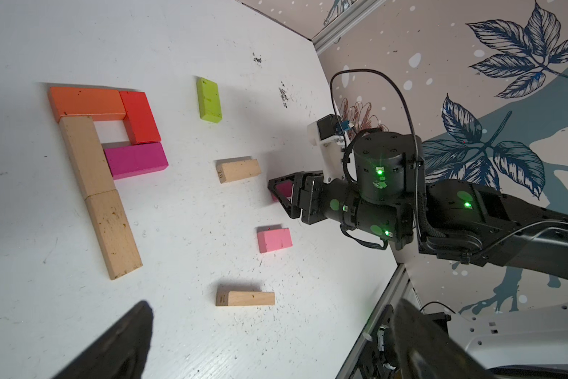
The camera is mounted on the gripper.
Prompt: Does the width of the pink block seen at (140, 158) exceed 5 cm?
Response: No

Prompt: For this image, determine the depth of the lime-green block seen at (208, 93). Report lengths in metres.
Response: About 0.375 m

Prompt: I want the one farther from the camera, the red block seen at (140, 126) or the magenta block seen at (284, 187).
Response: The magenta block

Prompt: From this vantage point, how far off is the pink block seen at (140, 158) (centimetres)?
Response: About 26.9 cm

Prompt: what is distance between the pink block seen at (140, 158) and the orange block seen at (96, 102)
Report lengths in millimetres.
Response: About 68 mm

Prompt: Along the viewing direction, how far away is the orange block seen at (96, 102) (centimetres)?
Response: About 25.5 cm

